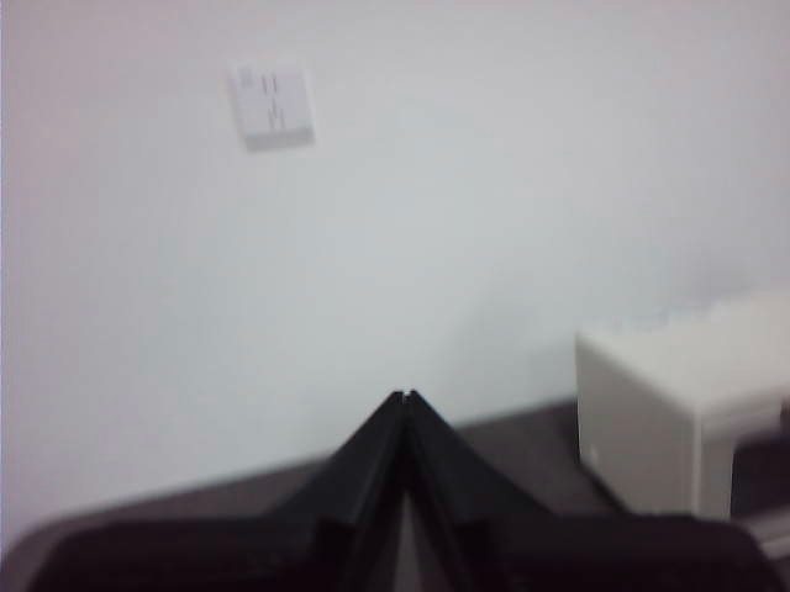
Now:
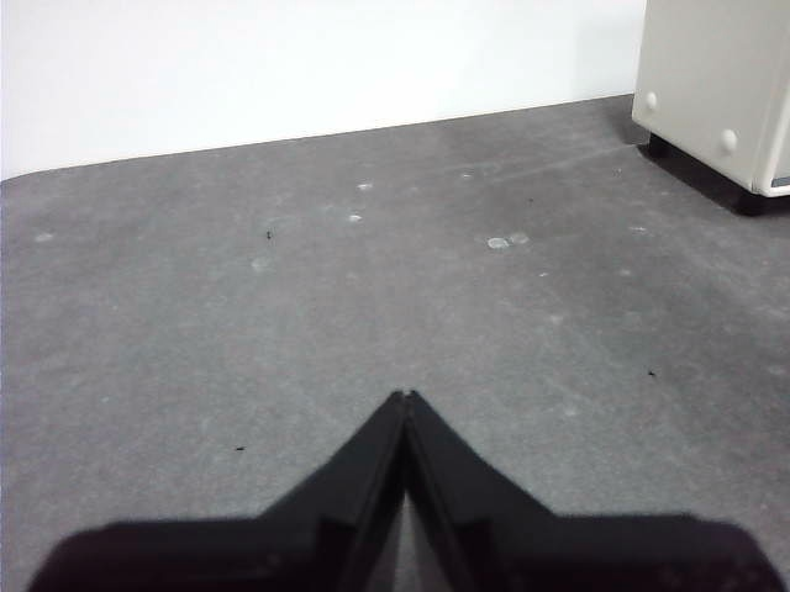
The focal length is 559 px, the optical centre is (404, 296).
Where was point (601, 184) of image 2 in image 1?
hidden
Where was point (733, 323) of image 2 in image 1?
out of view
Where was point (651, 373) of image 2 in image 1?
out of view
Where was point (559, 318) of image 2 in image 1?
out of view
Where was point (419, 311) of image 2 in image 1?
out of view
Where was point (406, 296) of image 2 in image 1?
out of view
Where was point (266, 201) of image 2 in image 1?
hidden
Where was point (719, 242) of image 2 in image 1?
out of view
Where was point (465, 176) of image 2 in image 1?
hidden
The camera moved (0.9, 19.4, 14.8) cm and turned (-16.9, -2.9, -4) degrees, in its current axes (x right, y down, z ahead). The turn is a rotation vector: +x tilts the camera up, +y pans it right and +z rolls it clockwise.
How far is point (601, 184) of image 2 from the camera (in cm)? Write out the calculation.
Match in image 1: hidden, so can't triangulate
Estimated depth ≈ 51.2 cm
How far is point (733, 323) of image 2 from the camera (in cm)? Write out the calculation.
Match in image 1: out of view, so can't triangulate
Estimated depth ≈ 33.2 cm
